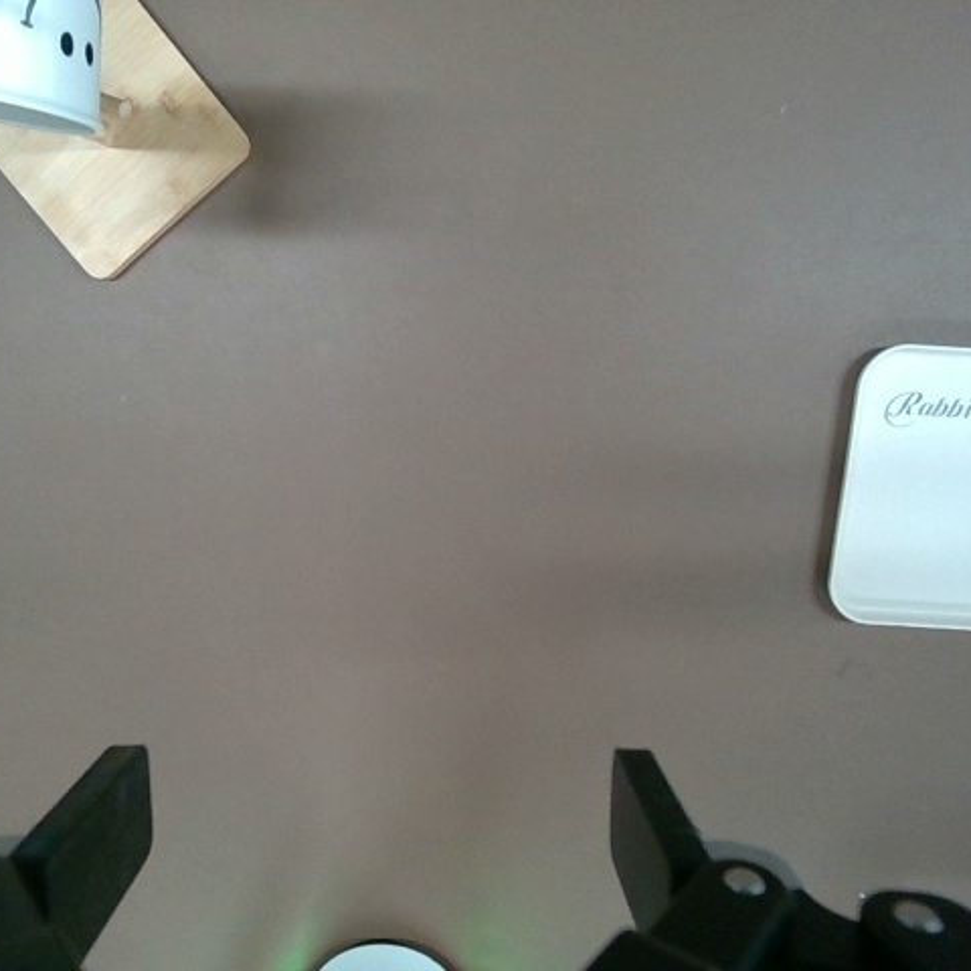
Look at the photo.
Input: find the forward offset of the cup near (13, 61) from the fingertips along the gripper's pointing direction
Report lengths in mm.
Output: 176 mm
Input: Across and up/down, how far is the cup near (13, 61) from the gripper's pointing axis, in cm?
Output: left: 16.2 cm and up: 22.6 cm
